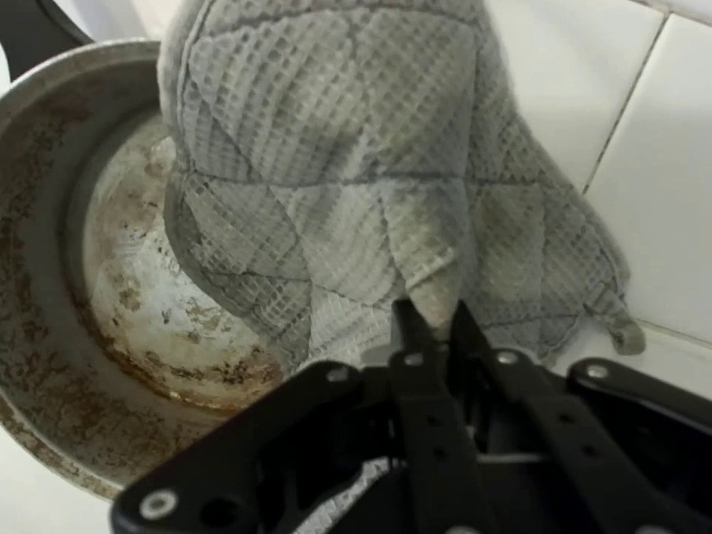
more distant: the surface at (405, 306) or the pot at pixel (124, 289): The pot at pixel (124, 289).
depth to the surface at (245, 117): 15 centimetres.
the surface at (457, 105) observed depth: 15 centimetres.
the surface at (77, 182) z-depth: 21 centimetres.
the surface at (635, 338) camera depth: 23 centimetres.
